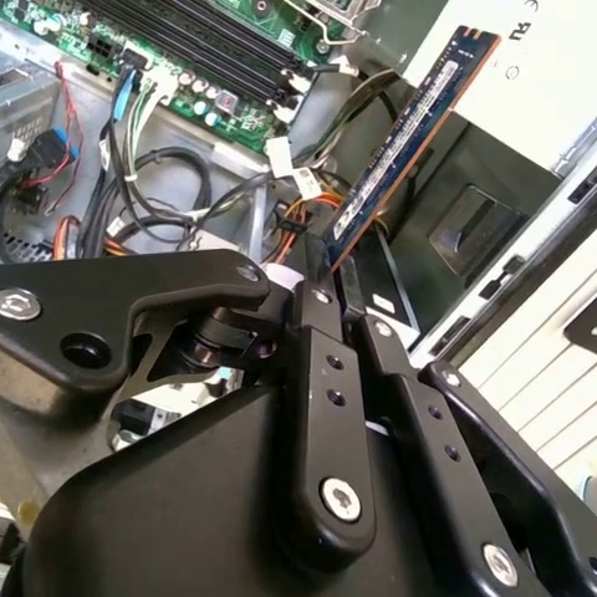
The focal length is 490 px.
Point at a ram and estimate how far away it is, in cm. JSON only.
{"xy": [411, 138], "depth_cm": 13.6}
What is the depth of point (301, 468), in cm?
6.8
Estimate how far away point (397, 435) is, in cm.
9.3
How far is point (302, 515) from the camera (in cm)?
6.2
